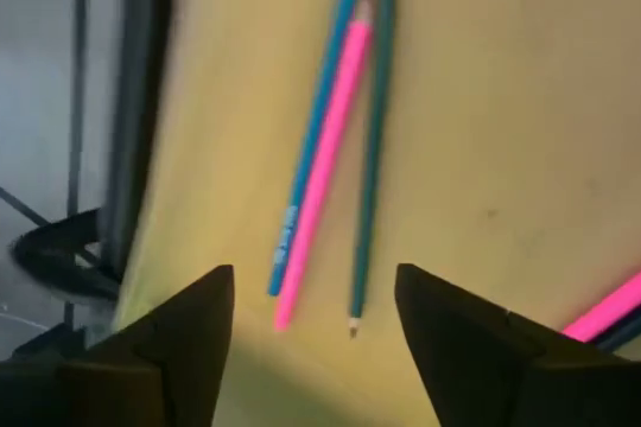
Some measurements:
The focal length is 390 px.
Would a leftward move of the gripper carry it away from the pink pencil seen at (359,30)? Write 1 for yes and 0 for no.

1

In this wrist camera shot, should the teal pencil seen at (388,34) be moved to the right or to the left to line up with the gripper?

left

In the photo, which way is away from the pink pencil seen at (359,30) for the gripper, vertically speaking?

down

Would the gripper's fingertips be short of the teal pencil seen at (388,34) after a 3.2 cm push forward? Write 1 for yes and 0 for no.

1

